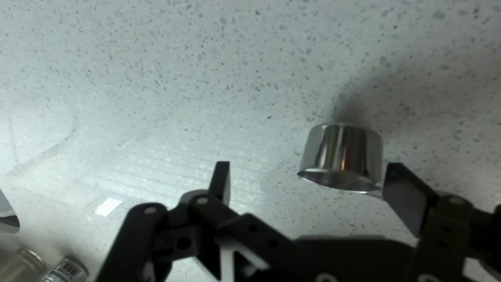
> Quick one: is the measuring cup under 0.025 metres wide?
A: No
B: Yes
A: No
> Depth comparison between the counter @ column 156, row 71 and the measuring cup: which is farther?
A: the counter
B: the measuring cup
A: the counter
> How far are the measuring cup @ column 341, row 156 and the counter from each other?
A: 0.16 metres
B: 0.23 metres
A: 0.16 metres
